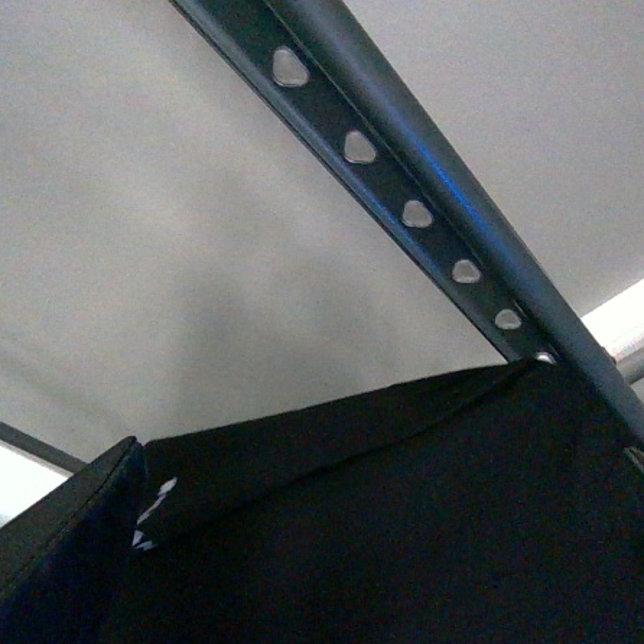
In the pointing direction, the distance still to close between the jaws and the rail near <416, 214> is 24.8 cm.
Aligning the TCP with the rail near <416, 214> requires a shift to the right.
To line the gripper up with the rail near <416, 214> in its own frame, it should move 4.6 cm to the right and 2.6 cm down.
